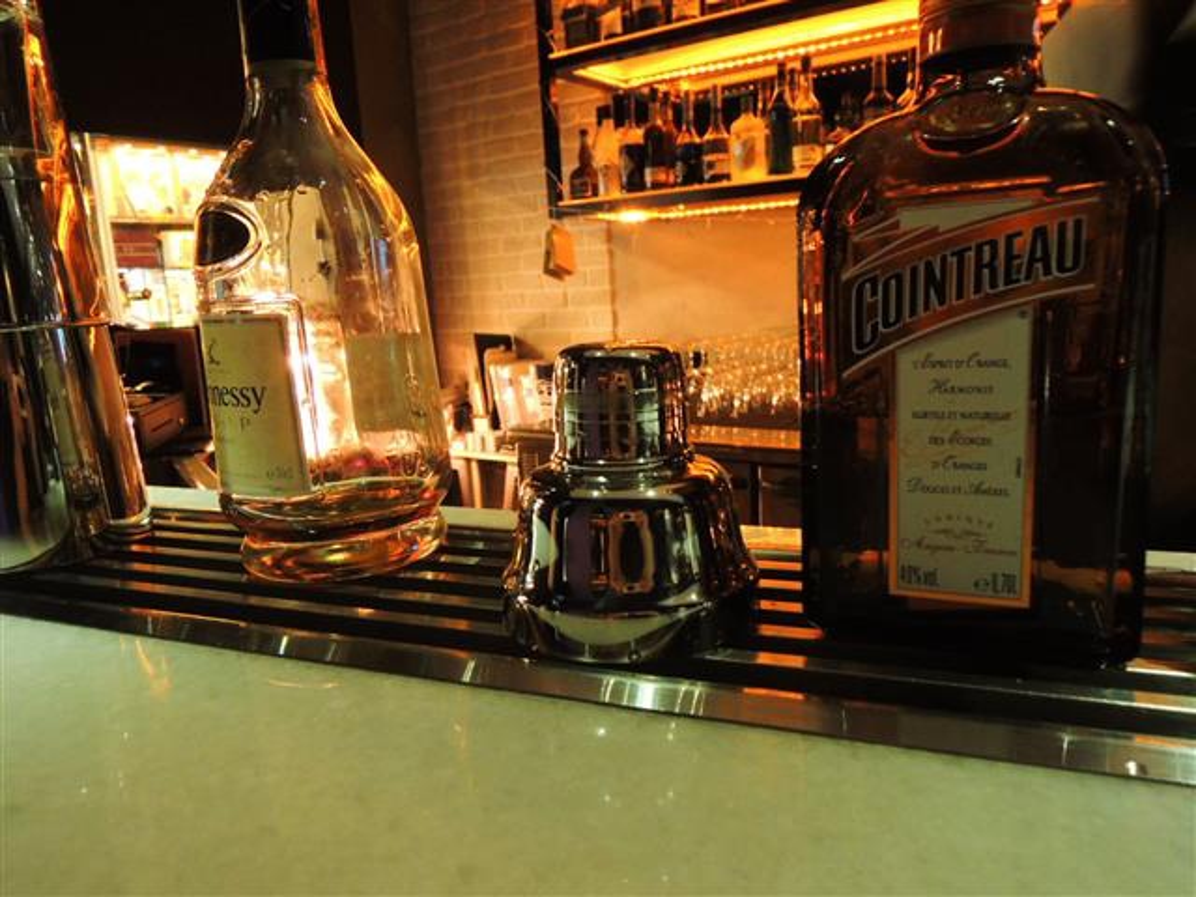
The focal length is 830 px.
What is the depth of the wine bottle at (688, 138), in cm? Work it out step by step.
Edge pixels: (687, 90), (691, 185)
Physical size ≈ 28.4 cm
Size in pixels = sqrt((691 - 687)^2 + (185 - 90)^2) = 95 px
Depth = focal length * physical size / size in pixels = 830 * 28.4 / 95 = 248.1 cm
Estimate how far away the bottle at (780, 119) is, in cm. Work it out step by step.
Edge pixels: (780, 64), (780, 175)
Physical size ≈ 31.0 cm
Size in pixels = 175 - 64 = 111 px
Depth = focal length * physical size / size in pixels = 830 * 31.0 / 111 = 231.8 cm
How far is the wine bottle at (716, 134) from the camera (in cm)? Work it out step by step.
Edge pixels: (713, 87), (717, 182)
Physical size ≈ 28.0 cm
Size in pixels = sqrt((717 - 713)^2 + (182 - 87)^2) = 95 px
Depth = focal length * physical size / size in pixels = 830 * 28.0 / 95 = 244.6 cm
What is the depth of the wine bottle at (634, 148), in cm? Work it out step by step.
Edge pixels: (631, 92), (633, 192)
Physical size ≈ 31.2 cm
Size in pixels = sqrt((633 - 631)^2 + (192 - 92)^2) = 100 px
Depth = focal length * physical size / size in pixels = 830 * 31.2 / 100 = 259.0 cm
